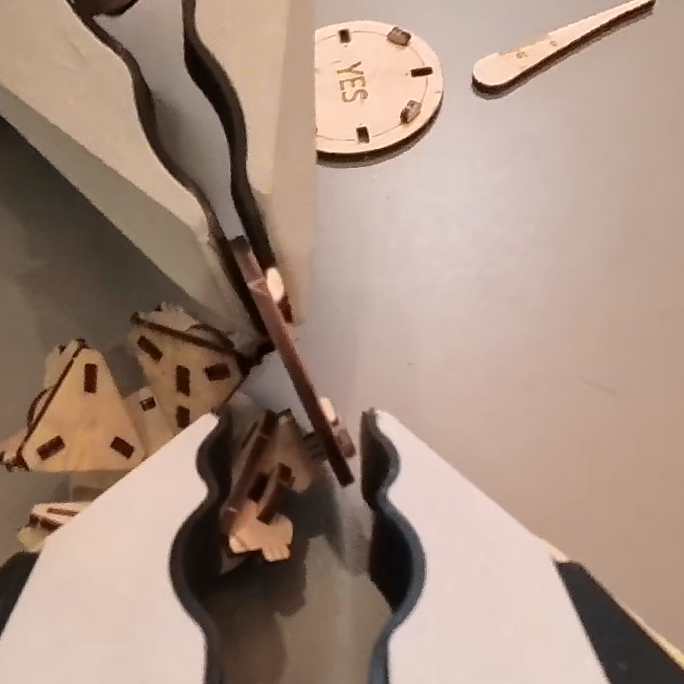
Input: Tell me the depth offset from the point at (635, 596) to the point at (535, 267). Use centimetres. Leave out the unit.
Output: 4.7
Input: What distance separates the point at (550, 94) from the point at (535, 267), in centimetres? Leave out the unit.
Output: 6.0
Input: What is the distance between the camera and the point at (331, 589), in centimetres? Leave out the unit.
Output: 15.0
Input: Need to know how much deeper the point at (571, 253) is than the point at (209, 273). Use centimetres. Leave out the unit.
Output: 6.4
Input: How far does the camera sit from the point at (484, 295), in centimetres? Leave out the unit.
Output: 19.0
